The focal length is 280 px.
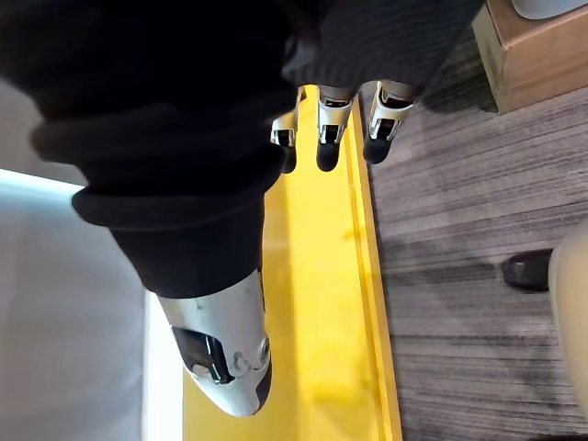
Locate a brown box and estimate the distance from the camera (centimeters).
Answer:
[542,46], 38.0 centimeters

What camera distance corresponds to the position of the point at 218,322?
64mm

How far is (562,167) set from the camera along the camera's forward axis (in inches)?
19.32

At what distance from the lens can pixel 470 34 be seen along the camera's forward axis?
1.975 feet

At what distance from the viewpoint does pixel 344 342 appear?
1.414 ft

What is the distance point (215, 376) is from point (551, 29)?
0.55 m

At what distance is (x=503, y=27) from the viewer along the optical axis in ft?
1.23

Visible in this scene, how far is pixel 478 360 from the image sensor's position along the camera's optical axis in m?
0.51

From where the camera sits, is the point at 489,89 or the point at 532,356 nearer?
the point at 532,356

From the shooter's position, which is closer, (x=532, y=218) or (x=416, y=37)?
(x=416, y=37)

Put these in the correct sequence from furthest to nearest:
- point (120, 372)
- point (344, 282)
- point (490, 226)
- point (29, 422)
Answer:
point (120, 372), point (29, 422), point (490, 226), point (344, 282)

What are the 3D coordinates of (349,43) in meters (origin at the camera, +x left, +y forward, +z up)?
(-0.013, 0.060, 0.040)

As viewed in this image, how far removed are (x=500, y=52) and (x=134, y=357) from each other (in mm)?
1123

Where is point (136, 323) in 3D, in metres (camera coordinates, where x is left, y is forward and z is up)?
(0.485, 0.889, -0.299)

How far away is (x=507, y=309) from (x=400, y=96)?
55.3 centimetres

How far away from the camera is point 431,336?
0.56m

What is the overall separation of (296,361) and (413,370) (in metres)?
0.26

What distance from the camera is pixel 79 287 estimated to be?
780mm
